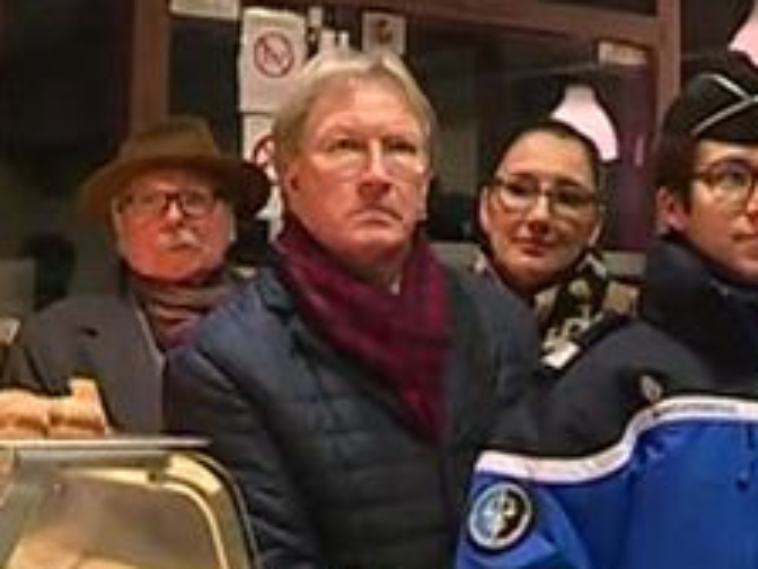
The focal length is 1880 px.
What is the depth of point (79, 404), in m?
2.041
